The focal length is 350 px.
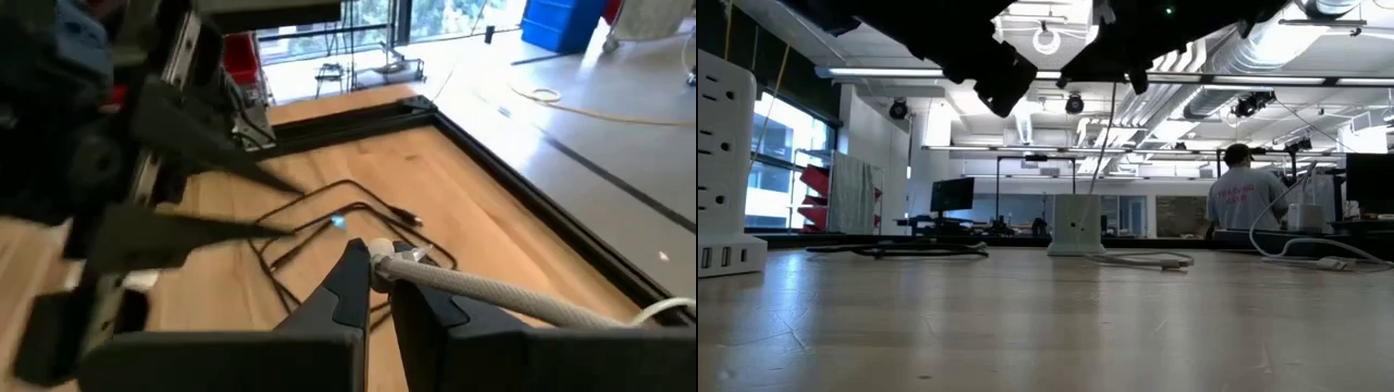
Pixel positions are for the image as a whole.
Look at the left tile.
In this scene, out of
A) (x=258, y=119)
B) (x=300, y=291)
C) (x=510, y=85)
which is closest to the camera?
(x=300, y=291)

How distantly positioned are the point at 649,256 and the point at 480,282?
1.967m

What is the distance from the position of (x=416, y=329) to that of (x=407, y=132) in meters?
0.572

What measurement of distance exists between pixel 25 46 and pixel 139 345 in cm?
13.4

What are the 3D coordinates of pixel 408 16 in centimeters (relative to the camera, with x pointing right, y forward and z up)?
(59.2, 339.1, 173.7)

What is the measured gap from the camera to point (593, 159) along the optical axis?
2093mm

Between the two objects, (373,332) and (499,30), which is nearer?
(373,332)

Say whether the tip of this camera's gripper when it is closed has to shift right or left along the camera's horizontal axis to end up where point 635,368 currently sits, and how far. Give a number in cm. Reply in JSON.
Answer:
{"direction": "right", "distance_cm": 1.9}

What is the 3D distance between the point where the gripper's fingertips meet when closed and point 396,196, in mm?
379

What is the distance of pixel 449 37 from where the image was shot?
11.839 feet

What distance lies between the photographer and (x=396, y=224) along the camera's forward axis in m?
0.438

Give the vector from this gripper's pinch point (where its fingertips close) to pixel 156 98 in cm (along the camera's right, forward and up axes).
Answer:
(-8.8, 3.3, 5.8)

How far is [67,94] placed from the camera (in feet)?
0.422

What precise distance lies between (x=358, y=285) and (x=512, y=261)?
0.367m

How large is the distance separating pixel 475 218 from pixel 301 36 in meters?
3.192

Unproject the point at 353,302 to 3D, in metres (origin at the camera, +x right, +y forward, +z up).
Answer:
(0.001, 0.067, -0.020)

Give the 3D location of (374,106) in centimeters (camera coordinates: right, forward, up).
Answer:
(5.0, 66.4, 17.0)

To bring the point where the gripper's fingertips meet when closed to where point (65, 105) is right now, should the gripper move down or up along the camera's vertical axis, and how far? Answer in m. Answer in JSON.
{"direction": "up", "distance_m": 0.053}

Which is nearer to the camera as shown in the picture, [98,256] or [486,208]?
[98,256]

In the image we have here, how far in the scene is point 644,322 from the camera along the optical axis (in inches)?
12.81

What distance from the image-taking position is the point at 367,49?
3408 millimetres

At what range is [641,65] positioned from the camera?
3.182m

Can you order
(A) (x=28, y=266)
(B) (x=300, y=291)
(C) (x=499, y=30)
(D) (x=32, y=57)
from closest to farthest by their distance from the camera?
(D) (x=32, y=57) → (B) (x=300, y=291) → (A) (x=28, y=266) → (C) (x=499, y=30)

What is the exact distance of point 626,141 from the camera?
223.7 cm

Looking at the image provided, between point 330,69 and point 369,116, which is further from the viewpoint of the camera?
point 330,69

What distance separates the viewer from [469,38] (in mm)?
3703

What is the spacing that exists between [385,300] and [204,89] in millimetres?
165
